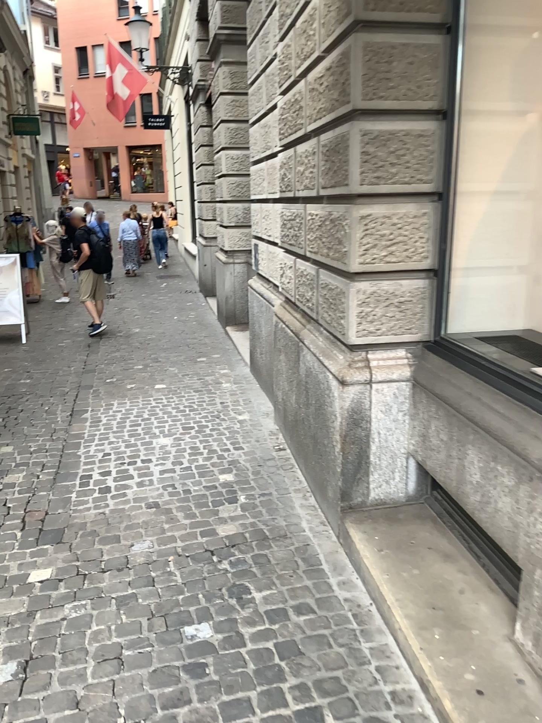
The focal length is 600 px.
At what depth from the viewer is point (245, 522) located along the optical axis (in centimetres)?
301

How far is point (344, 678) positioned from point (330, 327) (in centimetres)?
154

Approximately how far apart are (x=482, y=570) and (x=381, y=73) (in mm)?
1960

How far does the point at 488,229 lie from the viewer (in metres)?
2.69

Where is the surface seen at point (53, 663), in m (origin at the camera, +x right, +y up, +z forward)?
(-0.73, -1.05, 2.04)

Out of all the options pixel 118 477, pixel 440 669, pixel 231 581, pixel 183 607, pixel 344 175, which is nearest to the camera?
pixel 440 669

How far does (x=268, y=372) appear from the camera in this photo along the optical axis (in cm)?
452

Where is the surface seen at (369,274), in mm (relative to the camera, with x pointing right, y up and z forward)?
(431, 343, 2586)

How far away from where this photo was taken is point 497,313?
109 inches

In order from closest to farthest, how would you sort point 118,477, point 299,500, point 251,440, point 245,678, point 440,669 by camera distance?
point 440,669 < point 245,678 < point 299,500 < point 118,477 < point 251,440

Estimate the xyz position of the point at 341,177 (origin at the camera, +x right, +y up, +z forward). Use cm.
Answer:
(32, 79, 270)

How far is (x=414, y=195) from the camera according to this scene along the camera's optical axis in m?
2.45

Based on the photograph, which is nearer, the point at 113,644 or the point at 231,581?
the point at 113,644

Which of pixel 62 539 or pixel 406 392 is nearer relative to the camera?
pixel 406 392

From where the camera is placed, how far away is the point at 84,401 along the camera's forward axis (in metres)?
4.84

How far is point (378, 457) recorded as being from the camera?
2.69 m

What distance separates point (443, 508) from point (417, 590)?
0.51 m

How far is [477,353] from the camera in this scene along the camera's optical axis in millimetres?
2379

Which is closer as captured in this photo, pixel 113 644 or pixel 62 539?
pixel 113 644

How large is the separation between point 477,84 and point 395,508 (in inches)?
73.5

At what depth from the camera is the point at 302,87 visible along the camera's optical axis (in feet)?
10.0

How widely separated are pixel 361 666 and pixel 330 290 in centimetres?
162

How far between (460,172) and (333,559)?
5.79 ft
